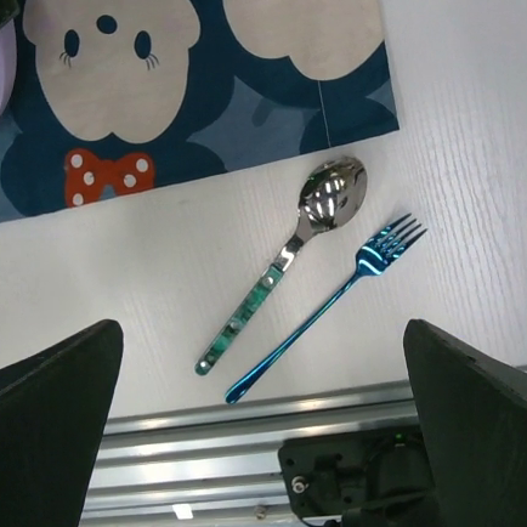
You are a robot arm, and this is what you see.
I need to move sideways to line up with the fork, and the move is 84 millimeters to the right.
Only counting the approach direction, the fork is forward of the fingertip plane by 148 millimeters.
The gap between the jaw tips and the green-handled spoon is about 187 millimeters.
